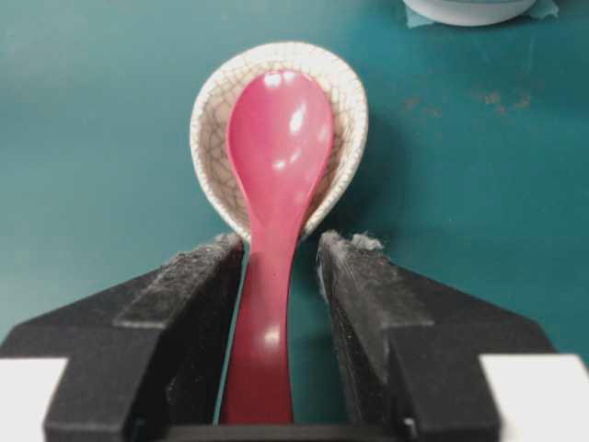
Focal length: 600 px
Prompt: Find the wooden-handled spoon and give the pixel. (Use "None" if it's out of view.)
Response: None

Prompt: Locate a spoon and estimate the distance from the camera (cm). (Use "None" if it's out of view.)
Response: (276, 175), 19.8 centimetres

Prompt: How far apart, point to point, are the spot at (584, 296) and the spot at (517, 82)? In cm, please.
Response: approx 9.8 centimetres

